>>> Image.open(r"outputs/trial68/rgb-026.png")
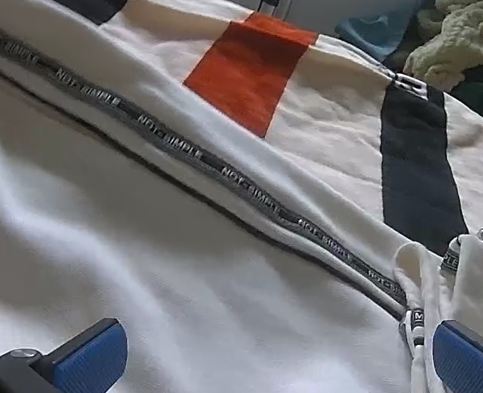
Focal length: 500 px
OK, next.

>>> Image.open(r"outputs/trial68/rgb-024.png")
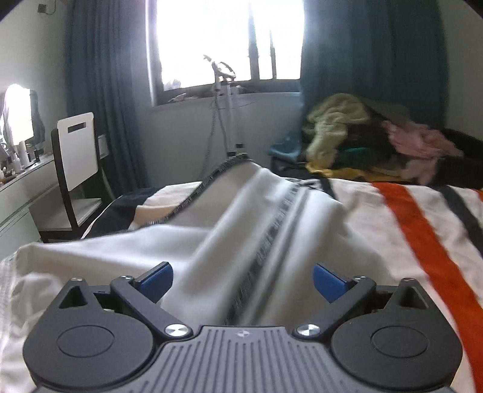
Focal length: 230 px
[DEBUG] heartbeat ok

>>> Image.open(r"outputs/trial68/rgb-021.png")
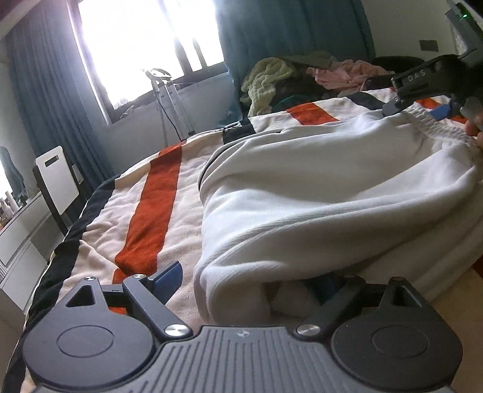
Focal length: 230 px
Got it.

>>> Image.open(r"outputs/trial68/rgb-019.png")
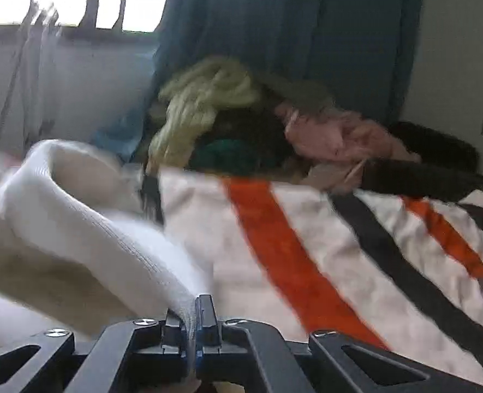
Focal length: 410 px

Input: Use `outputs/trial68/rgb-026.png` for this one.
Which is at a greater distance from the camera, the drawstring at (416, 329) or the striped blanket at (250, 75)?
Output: The striped blanket
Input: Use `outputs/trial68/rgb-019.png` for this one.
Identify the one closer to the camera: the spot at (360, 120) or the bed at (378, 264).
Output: The bed at (378, 264)
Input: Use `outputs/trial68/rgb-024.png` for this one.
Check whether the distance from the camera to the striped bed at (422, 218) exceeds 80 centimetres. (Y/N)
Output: N
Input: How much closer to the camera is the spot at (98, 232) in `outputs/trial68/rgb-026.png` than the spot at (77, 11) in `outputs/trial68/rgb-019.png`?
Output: 145.4 centimetres
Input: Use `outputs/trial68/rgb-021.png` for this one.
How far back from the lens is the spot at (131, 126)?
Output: 162.9 centimetres
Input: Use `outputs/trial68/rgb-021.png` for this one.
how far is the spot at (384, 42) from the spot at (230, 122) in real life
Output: 155.5 centimetres
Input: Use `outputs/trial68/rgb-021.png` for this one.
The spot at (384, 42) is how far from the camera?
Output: 123.6 centimetres
